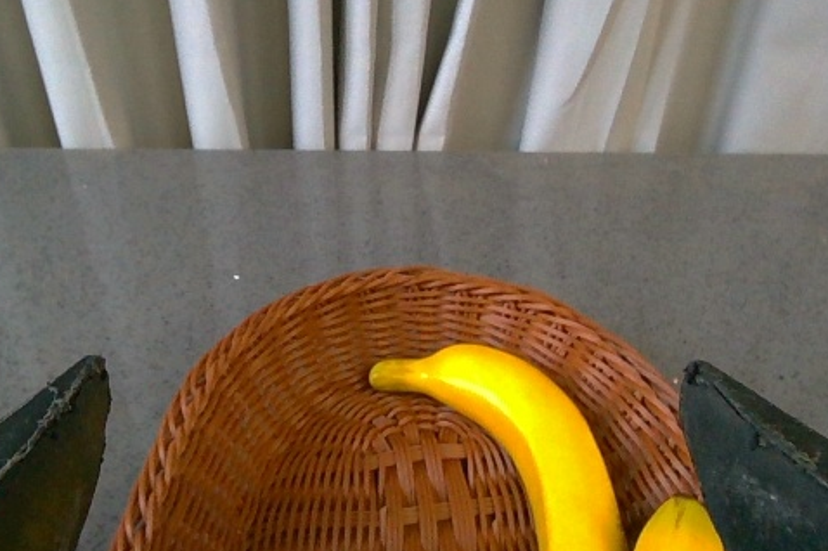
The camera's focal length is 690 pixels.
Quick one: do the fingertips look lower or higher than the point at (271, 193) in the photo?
Lower
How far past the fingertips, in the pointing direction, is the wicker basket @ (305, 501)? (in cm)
Approx. 14.8cm
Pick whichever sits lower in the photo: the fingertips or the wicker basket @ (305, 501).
The wicker basket @ (305, 501)
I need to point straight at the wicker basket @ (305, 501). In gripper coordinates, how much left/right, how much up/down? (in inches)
Left by 1.0in, down by 8.5in
